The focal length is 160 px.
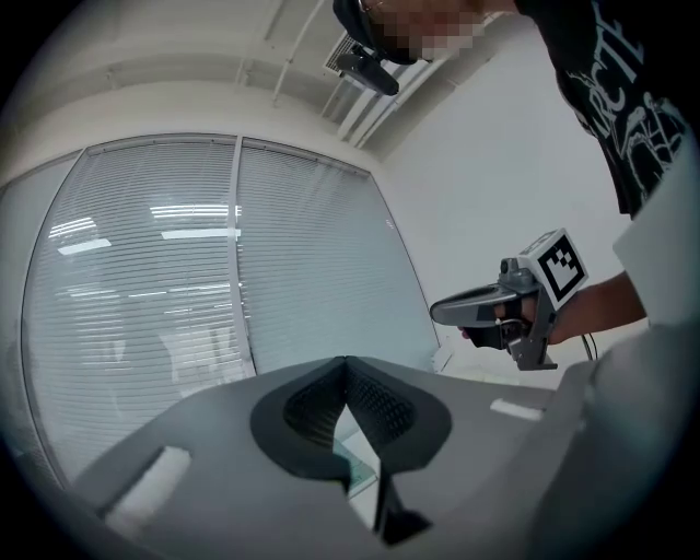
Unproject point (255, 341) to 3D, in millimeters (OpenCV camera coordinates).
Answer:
(-320, 211, 498)

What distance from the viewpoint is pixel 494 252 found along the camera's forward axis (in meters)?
0.82

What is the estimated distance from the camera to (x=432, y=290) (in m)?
1.09

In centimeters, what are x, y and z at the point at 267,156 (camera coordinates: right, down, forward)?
(-48.7, -73.2, 78.8)

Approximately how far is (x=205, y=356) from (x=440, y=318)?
63.8 centimetres

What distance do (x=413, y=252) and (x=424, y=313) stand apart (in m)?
0.47

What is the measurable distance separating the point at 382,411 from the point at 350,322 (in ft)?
2.20

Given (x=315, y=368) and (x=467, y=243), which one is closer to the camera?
(x=315, y=368)

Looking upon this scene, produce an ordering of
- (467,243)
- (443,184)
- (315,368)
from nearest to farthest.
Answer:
1. (315,368)
2. (467,243)
3. (443,184)

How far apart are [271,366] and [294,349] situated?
4.01 inches

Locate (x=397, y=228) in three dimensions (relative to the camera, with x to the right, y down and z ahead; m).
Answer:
(0.381, -0.412, 1.248)

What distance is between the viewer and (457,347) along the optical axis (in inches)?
38.21

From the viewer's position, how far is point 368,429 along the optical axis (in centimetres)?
7.7

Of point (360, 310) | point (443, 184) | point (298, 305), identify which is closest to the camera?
point (298, 305)

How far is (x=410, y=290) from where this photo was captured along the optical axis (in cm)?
105.8

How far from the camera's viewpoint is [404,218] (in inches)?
51.17

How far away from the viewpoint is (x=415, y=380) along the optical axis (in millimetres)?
74

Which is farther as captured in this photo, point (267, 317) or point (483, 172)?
point (483, 172)

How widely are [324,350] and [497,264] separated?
1.09 meters

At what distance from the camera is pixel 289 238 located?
0.70 m

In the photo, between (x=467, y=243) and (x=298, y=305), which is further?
(x=467, y=243)

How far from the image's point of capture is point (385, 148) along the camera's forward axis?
1.52m

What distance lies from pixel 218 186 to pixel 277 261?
0.46m
